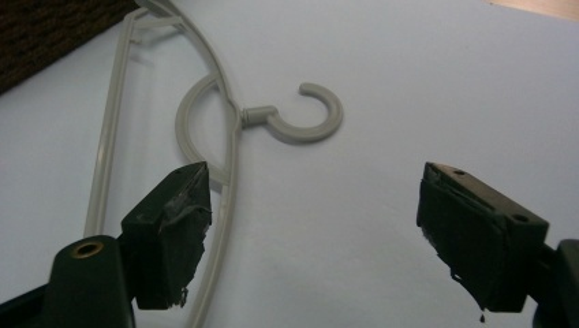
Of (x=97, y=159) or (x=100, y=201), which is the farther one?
(x=97, y=159)

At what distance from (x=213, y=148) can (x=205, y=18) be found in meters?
0.185

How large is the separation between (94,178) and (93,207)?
25 millimetres

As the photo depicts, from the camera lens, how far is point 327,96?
0.253 m

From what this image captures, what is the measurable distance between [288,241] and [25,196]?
0.200 meters

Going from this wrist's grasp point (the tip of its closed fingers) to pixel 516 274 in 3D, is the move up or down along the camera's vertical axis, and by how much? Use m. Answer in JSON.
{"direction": "down", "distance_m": 0.017}

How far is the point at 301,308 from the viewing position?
0.168 meters

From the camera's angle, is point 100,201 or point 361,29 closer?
point 100,201

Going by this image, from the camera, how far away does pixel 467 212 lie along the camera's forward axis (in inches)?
3.03

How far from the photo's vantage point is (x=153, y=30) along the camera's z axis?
32.5cm

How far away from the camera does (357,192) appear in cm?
20.6

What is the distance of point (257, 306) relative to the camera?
0.557ft

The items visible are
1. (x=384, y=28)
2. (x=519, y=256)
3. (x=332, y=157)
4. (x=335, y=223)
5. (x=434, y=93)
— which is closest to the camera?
(x=519, y=256)

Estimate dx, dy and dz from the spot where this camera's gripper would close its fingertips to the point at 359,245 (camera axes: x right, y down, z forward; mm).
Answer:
(36, 42, 74)

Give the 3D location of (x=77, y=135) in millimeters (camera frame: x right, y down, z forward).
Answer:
(-178, -24, 248)

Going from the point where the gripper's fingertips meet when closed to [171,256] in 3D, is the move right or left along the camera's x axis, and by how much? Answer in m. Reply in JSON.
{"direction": "left", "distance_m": 0.037}

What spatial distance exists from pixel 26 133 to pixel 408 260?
1.044ft

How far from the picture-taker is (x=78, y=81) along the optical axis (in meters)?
0.285

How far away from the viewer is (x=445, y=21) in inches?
12.25

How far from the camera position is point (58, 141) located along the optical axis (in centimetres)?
24.6

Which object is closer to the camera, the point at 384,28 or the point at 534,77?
the point at 534,77

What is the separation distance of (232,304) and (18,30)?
0.306 meters

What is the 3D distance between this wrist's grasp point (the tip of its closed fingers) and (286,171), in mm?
106

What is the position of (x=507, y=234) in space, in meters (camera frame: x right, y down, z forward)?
(0.049, 0.016, 0.066)

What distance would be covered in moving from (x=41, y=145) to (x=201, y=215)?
239 millimetres

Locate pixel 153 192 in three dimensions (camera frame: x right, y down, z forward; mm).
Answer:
(-36, 7, 80)

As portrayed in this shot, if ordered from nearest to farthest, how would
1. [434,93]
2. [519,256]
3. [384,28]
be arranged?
[519,256], [434,93], [384,28]
